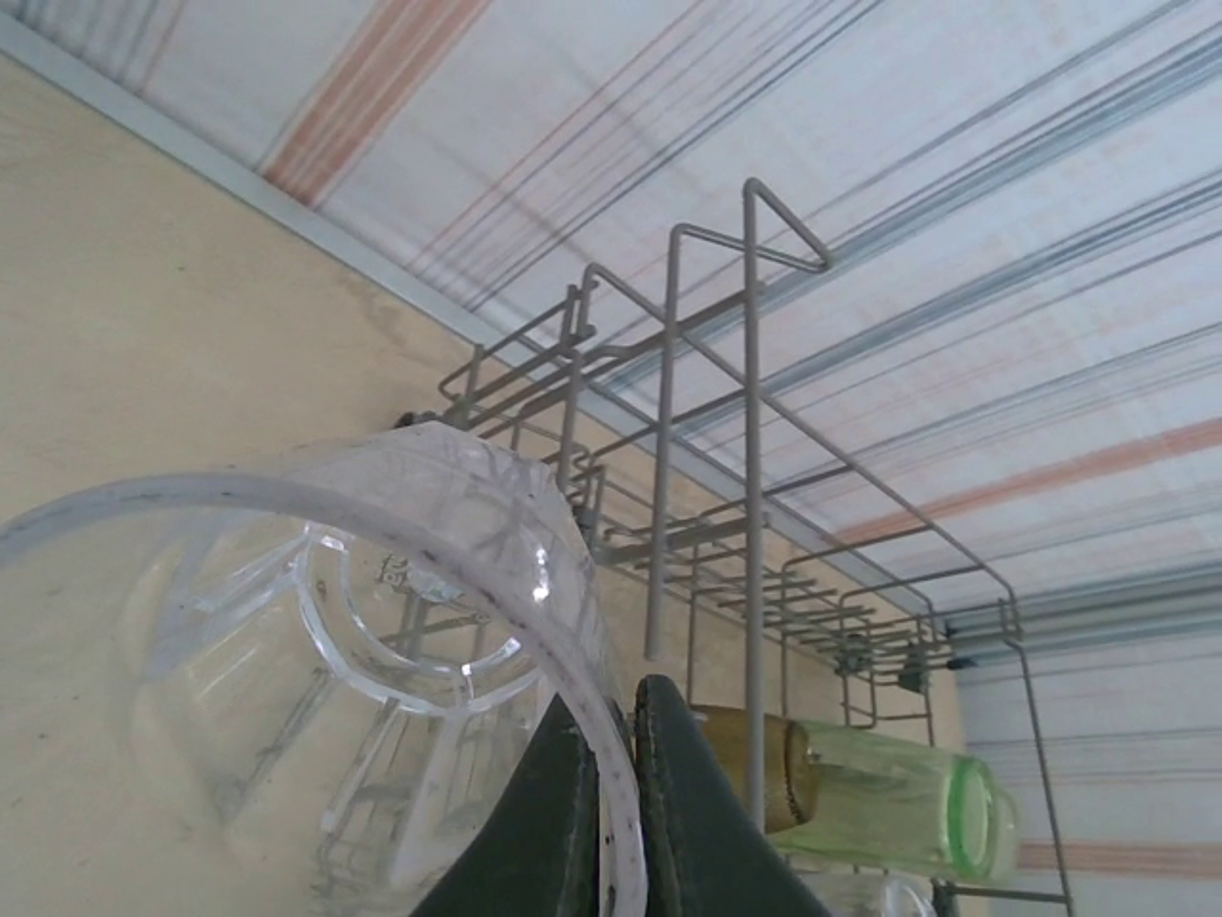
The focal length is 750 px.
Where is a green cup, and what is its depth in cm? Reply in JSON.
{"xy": [888, 812], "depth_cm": 39.7}
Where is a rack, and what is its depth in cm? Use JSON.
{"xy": [751, 383], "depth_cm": 23.6}
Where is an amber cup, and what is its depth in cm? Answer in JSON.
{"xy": [787, 768], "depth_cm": 37.0}
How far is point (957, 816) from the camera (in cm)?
38.7
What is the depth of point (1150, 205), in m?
0.414
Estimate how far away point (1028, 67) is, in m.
0.354
